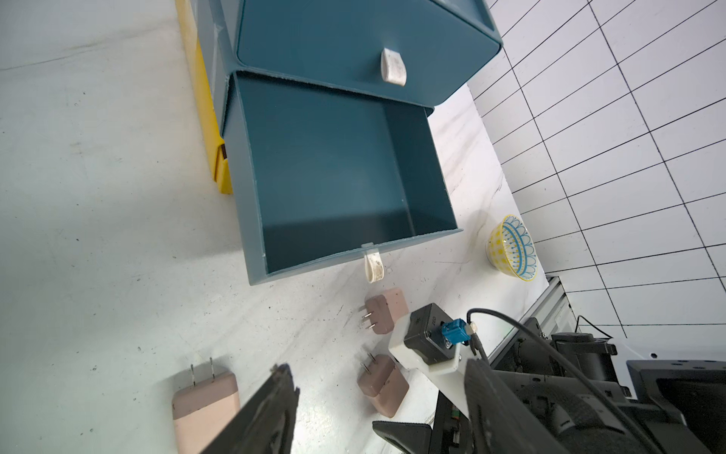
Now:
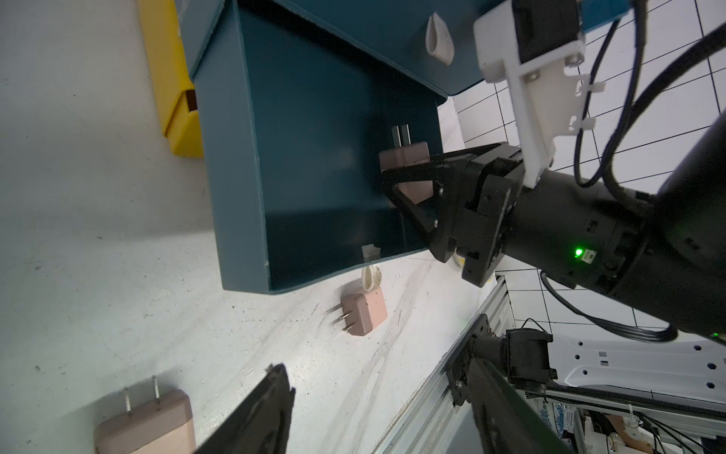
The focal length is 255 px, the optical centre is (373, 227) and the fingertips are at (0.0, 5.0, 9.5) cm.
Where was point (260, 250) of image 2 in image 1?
[259, 246]
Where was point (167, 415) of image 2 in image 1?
[218, 386]
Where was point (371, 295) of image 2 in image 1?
[391, 296]
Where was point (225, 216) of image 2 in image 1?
[240, 227]
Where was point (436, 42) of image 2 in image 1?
[387, 70]
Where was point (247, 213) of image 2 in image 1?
[249, 220]
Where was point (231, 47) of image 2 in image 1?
[237, 109]
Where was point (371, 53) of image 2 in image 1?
[346, 89]
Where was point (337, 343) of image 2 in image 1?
[363, 341]
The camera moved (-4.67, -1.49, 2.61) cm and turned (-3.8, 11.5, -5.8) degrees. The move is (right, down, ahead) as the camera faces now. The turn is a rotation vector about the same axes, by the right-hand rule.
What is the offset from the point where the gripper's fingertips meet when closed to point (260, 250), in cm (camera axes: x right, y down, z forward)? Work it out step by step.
Same point in image 1: (259, 246)
Lens distortion: small
With the camera's turn undone = (259, 246) rotated by (3.8, -11.5, 5.8) degrees = (190, 214)
Shift in x = 190 - 260 = -70 px
Pixels from centre = 190 - 373 = -183 px
Depth = (focal length * move right - pixels from centre * move ahead) / shift = (255 * (-4.67) - (-183) * 2.61) / (-70) = (-1190.85 - (-477.63)) / (-70) = -713.22 / (-70) = 10.2 cm
Right of the camera = (x - centre x) * depth / focal length = (260 - 373) * 10.2 / 255 = -4.5 cm
Down from the camera = (y - centre y) * depth / focal length = (250 - 227) * 10.2 / 255 = 0.9 cm
Offset = (right, down, depth) - fingertips = (-4.5, 0.9, 10.2) - (0.0, 5.0, 9.5) = (-4.5, -4.1, 0.7) cm
If I closed now, would that point be between the fingertips? no
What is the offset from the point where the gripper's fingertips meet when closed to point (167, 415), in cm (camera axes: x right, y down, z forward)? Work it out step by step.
Same point in image 1: (218, 386)
Lens distortion: small
With the camera's turn undone = (218, 386) rotated by (3.8, -11.5, 5.8) degrees = (128, 366)
Shift in y = 366 - 415 = -49 px
Pixels from centre = 366 - 227 = 139 px
Depth = (focal length * move down - pixels from centre * move ahead) / shift = (255 * (-1.49) - 139 * 2.61) / (-49) = (-379.95 - 362.79) / (-49) = -742.74 / (-49) = 15.2 cm
Right of the camera ≈ -12.4 cm
Down from the camera ≈ 10.5 cm
Offset = (right, down, depth) - fingertips = (-12.4, 10.5, 15.2) - (0.0, 5.0, 9.5) = (-12.4, 5.5, 5.7) cm
If I closed now, would that point be between the fingertips? no
